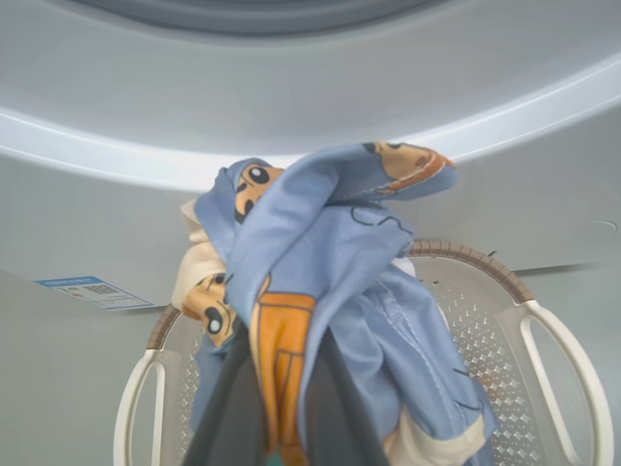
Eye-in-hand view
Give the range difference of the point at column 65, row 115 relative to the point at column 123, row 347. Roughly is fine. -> around -0.19 metres
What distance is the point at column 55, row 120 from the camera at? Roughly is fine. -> around 0.16 metres
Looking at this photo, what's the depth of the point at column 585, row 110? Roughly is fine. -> around 0.17 metres
